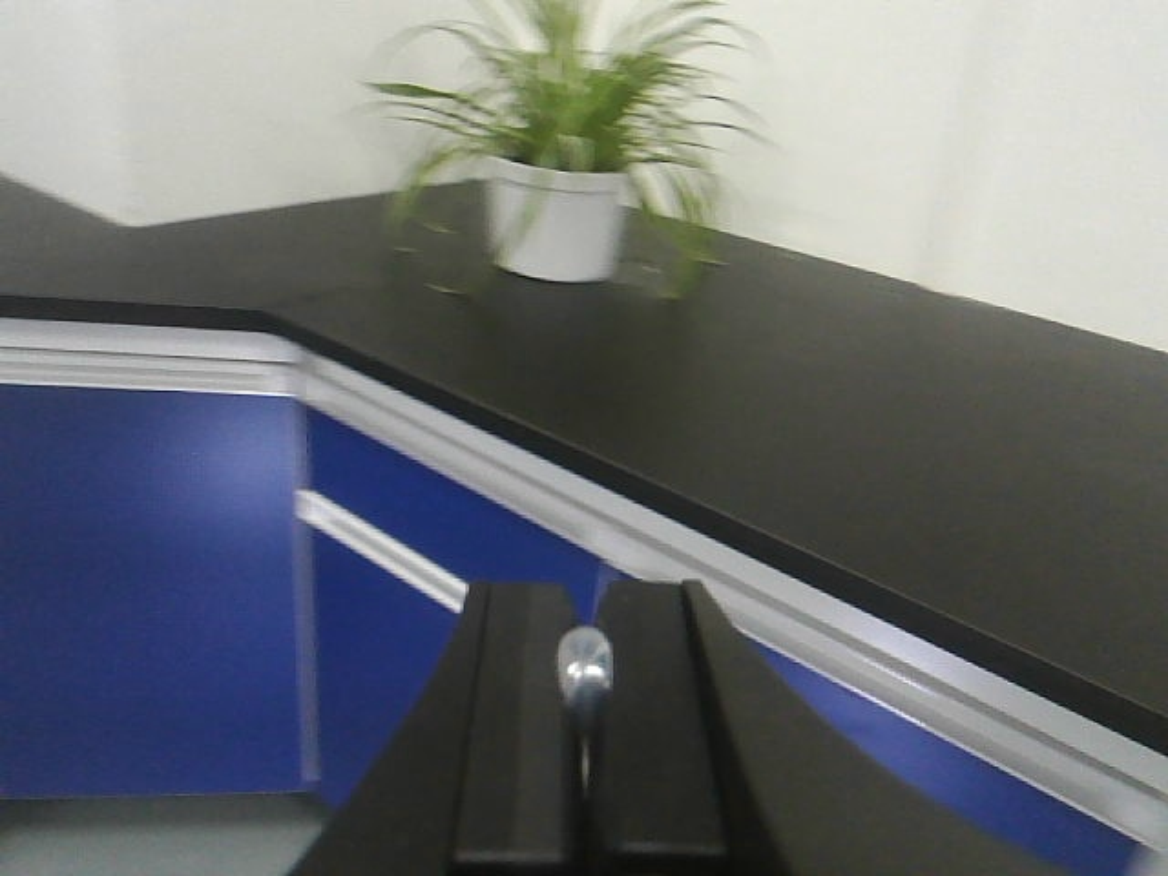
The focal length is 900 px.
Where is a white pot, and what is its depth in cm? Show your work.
Location: (553, 219)
Endpoints: (488, 215), (622, 231)
Size in pixels = sqrt((622 - 488)**2 + (231 - 215)**2) = 135 px
Physical size ~ 15.8 cm
Depth = focal length * physical size / size in pixels = 900 * 15.8 / 135 = 105.3 cm
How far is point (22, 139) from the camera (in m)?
1.15
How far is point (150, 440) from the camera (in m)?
0.91
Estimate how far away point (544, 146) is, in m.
1.01
